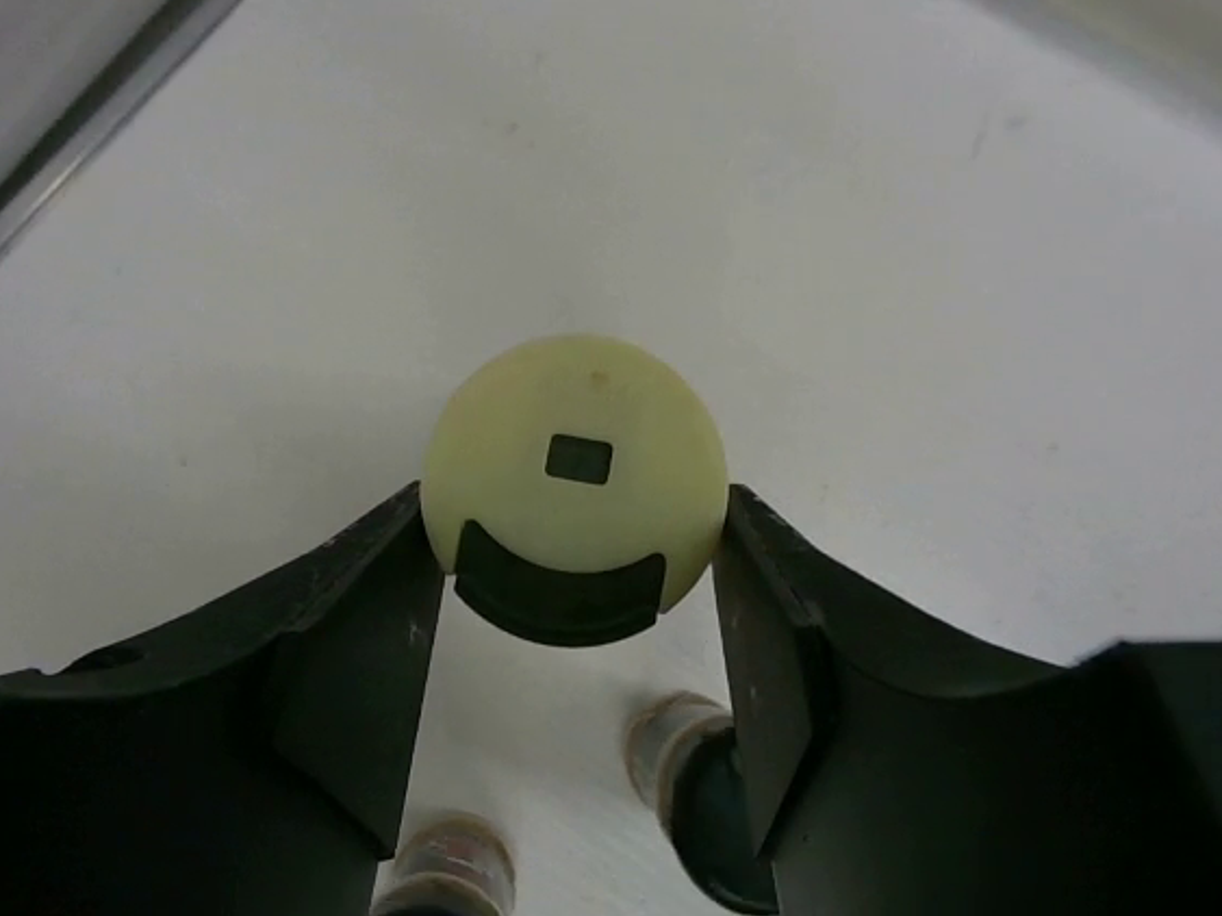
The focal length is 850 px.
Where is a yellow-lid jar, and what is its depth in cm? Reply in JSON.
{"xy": [574, 467], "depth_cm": 12.9}
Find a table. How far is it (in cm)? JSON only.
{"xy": [901, 202], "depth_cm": 35.5}
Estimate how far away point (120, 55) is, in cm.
34.5
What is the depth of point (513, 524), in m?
0.13
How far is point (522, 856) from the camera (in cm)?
27.8
